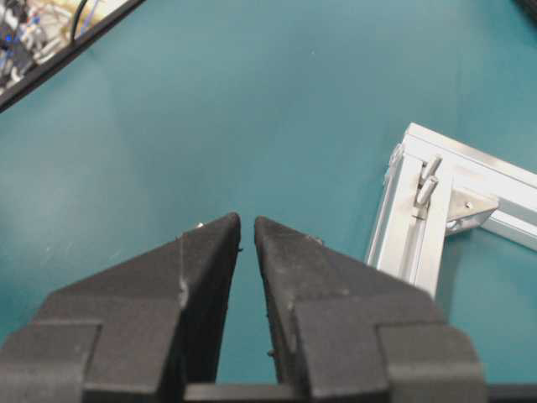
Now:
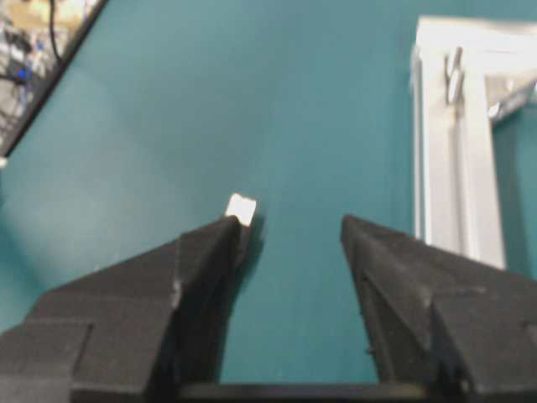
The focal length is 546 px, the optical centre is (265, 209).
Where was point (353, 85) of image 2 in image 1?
[335, 163]
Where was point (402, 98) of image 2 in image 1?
[374, 189]
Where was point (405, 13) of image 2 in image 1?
[397, 116]
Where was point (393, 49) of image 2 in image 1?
[379, 143]
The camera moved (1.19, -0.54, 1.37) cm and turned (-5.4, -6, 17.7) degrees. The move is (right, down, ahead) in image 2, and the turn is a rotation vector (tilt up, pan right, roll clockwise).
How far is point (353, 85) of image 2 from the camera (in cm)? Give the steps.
Match in image 1: (335, 163)
Lens distortion: small
Without the rotation = (335, 163) rotated by (5.4, 6, -17.7) degrees = (369, 81)
Shift in x = 369 − 353 = 16 px
Pixels from centre = 369 − 265 = 104 px
Depth = (focal length × move right − pixels from centre × move ahead) ÷ shift = (546 × 1.19 − 104 × 1.37) ÷ 16 = (649.74 − 142.48) ÷ 16 = 507.26 ÷ 16 = 31.7 cm
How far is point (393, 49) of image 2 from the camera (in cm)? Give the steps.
Match in image 1: (379, 143)
Lens distortion: small
Without the rotation = (379, 143) rotated by (5.4, 6, -17.7) degrees = (407, 46)
Shift in x = 407 − 393 = 14 px
Pixels from centre = 407 − 265 = 142 px
Depth = (focal length × move right − pixels from centre × move ahead) ÷ shift = (546 × 1.19 − 142 × 1.37) ÷ 14 = (649.74 − 194.54) ÷ 14 = 455.2 ÷ 14 = 32.5 cm
